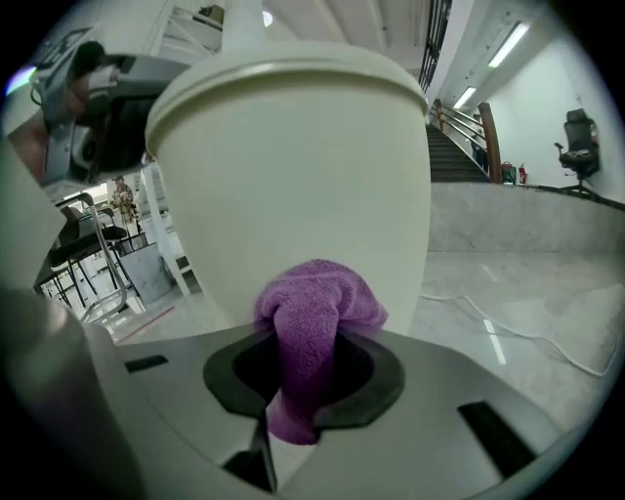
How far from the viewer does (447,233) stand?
49.9 centimetres

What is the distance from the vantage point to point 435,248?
1.792 ft

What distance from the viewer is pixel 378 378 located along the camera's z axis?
0.064 metres

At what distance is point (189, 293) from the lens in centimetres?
58.6

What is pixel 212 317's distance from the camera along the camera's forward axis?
1.409 feet

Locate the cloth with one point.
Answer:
[311,318]

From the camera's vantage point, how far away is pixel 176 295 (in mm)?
574
